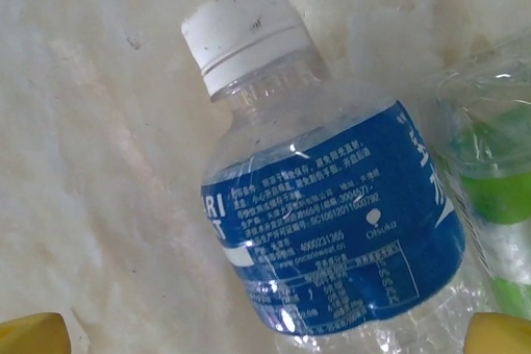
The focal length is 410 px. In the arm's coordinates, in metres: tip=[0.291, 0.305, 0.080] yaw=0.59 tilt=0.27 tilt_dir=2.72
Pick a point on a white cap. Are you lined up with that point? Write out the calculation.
White cap: at (245, 29)
Where the gripper would land: (273, 308)
Offset right in the image ≈ -0.008 m
Offset up in the image ≈ 0.069 m
Image right, in the arm's axes = (cos(yaw), sin(yaw)) = (cos(0.59), sin(0.59)) = (0.831, 0.556)
Image up, in the arm's axes = (-sin(yaw), cos(yaw)) = (-0.556, 0.831)
Move = offset right × image right + offset up × image up = -0.008 × (0.831, 0.556) + 0.069 × (-0.556, 0.831) = (-0.045, 0.053) m
Goal = tip + move = (0.291, 0.305) + (-0.045, 0.053) = (0.246, 0.358) m
Distance to move = √((-0.045)² + 0.053²) = 0.070 m
Lined up (within 0.02 m)? 0.070 ≥ 0.02, so no
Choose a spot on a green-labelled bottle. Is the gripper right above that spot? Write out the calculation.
Green-labelled bottle: at (525, 186)
Where the gripper would land: (273, 308)
Offset right in the image ≈ 0.059 m
Offset up in the image ≈ 0.032 m
Image right, in the arm's axes = (cos(yaw), sin(yaw)) = (cos(0.59), sin(0.59)) = (0.831, 0.556)
Image up, in the arm's axes = (-sin(yaw), cos(yaw)) = (-0.556, 0.831)
Move = offset right × image right + offset up × image up = 0.059 × (0.831, 0.556) + 0.032 × (-0.556, 0.831) = (0.031, 0.059) m
Goal = tip + move = (0.291, 0.305) + (0.031, 0.059) = (0.322, 0.364) m
Distance to move = √(0.031² + 0.059²) = 0.067 m
Lined up (within 0.02 m)? 0.067 ≥ 0.02, so no
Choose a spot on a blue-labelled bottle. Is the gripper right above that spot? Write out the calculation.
Blue-labelled bottle: at (337, 227)
Where the gripper would land: (273, 308)
Offset right in the image ≈ 0.016 m
Offset up in the image ≈ 0.023 m
Image right, in the arm's axes = (cos(yaw), sin(yaw)) = (cos(0.59), sin(0.59)) = (0.831, 0.556)
Image up, in the arm's axes = (-sin(yaw), cos(yaw)) = (-0.556, 0.831)
Move = offset right × image right + offset up × image up = 0.016 × (0.831, 0.556) + 0.023 × (-0.556, 0.831) = (0.001, 0.028) m
Goal = tip + move = (0.291, 0.305) + (0.001, 0.028) = (0.292, 0.333) m
Distance to move = √(0.001² + 0.028²) = 0.028 m
Lined up (within 0.02 m)? 0.028 ≥ 0.02, so no
